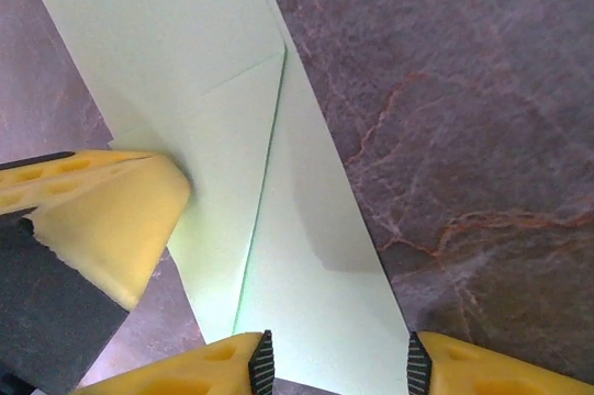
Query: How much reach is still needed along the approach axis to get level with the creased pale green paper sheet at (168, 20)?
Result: 4.5 cm.
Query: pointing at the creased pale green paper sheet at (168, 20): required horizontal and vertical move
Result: Needs 4.3 cm left and 6.4 cm up to point at the creased pale green paper sheet at (168, 20).
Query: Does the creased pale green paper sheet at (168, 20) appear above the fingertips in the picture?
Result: Yes.
